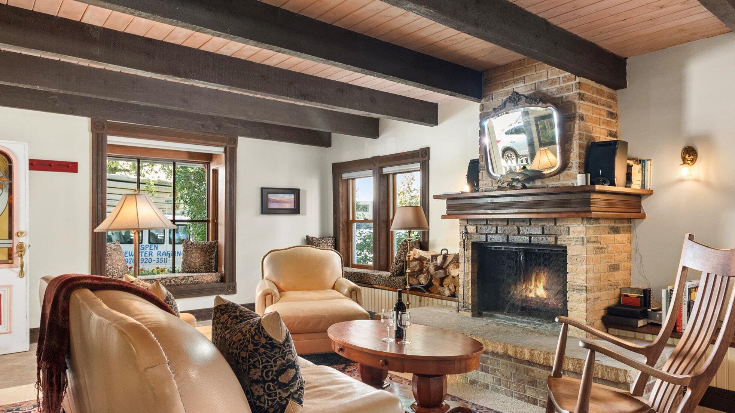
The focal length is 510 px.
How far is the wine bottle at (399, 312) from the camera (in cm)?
308.4
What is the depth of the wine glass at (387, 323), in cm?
331.5
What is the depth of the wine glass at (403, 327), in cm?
305.7
